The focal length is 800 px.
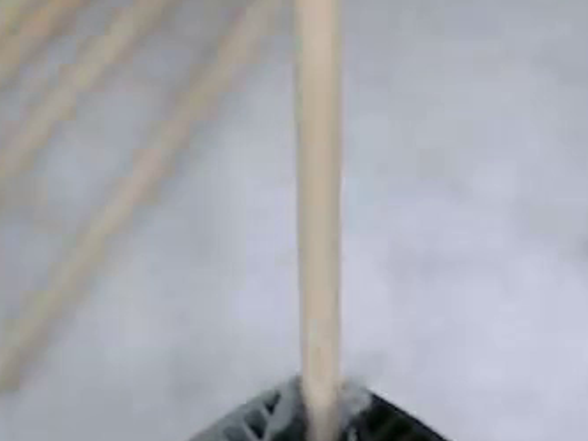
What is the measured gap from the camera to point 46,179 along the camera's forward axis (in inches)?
6.83

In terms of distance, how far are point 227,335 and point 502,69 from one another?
8.3cm

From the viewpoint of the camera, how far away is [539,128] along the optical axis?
15.7cm

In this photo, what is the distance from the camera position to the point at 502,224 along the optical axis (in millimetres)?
164

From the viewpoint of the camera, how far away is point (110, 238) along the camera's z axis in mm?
176

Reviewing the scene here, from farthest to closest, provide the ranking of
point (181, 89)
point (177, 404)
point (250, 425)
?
point (177, 404)
point (181, 89)
point (250, 425)

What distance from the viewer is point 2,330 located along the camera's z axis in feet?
0.618

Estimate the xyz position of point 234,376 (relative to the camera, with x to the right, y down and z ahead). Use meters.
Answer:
(-0.014, 0.036, 0.184)

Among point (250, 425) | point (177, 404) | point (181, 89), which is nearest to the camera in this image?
point (250, 425)

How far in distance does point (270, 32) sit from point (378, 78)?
22mm

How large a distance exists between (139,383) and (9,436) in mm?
37

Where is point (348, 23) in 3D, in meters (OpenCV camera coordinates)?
(0.010, -0.037, 0.154)

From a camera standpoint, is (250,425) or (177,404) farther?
(177,404)

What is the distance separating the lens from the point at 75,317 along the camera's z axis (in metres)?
0.185

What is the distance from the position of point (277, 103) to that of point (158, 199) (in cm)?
3.3

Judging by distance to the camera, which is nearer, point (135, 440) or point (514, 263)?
point (514, 263)

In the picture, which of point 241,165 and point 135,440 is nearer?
point 241,165

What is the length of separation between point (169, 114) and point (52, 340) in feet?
0.203

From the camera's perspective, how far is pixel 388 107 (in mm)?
159

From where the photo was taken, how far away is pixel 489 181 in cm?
16.2

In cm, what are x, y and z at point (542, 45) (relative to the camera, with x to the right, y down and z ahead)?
(4.8, -3.4, 15.2)

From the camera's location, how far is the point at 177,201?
0.171 m
